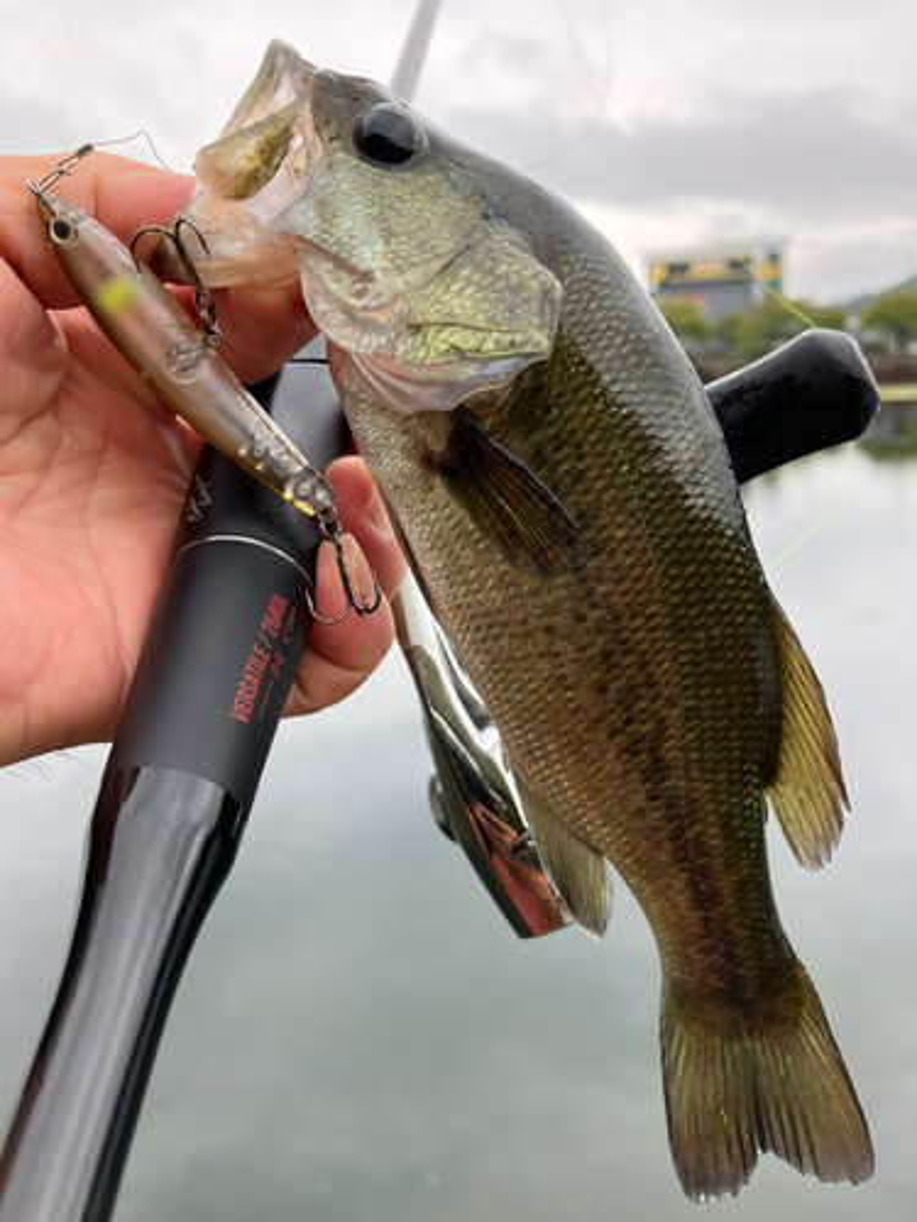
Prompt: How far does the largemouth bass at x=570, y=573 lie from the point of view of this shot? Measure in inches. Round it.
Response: 10

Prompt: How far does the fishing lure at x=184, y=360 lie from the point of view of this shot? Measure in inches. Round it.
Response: 10

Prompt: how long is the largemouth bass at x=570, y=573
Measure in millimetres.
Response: 236

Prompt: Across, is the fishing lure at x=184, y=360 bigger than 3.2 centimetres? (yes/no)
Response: no

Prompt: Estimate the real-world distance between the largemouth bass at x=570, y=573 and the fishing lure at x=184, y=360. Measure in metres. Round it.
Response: 0.08

